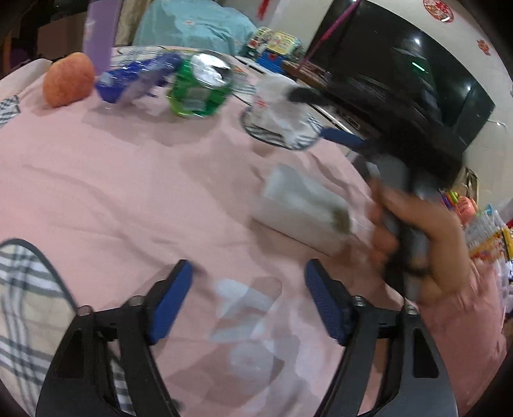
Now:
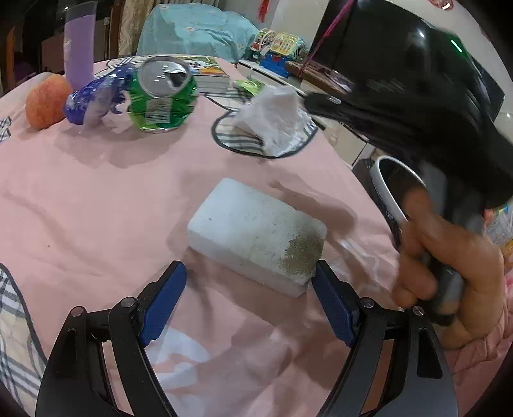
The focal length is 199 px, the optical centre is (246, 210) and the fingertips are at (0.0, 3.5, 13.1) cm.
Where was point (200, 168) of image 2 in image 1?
[240, 152]
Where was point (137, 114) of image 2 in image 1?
[174, 99]
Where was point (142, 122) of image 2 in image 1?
[178, 107]
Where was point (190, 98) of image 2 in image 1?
[227, 91]
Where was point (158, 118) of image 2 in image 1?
[194, 105]
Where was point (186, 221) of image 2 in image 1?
[239, 195]
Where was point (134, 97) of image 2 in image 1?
[182, 83]
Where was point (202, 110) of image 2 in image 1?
[228, 102]
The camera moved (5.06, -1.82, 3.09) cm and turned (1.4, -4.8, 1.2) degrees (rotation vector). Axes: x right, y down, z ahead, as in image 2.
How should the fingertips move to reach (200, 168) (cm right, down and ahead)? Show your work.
Match in image 1: (240, 152)
Lens distortion: small
Without the rotation = (240, 152) rotated by (-1.4, 4.8, -1.2) degrees = (256, 157)
Disparity in x = 256 - 200 = 56 px
Pixels from centre = 256 - 246 = 10 px
Depth = (focal length * move right - pixels from centre * move ahead) / disparity = (199 * 5.06 - 10 * 3.09) / 56 = (1006.94 - 30.9) / 56 = 976.04 / 56 = 17.4 cm
Right of the camera ~ -4.3 cm
Down from the camera ~ -3.9 cm
From the fingertips = (right, down, depth) - fingertips = (-4.3, -3.9, 17.4) - (0.0, 3.5, 13.1) = (-4.3, -7.4, 4.3) cm
Would the fingertips close on that exact spot? no
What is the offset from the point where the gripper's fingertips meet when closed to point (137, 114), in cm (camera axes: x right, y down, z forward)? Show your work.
Match in image 1: (174, 99)
Lens distortion: too large to triangulate
Depth ~ 17.1 cm
Right of the camera ~ -11.8 cm
Down from the camera ~ -10.3 cm
From the fingertips = (right, down, depth) - fingertips = (-11.8, -10.3, 17.1) - (0.0, 3.5, 13.1) = (-11.8, -13.8, 4.0) cm
Would the fingertips close on that exact spot? no
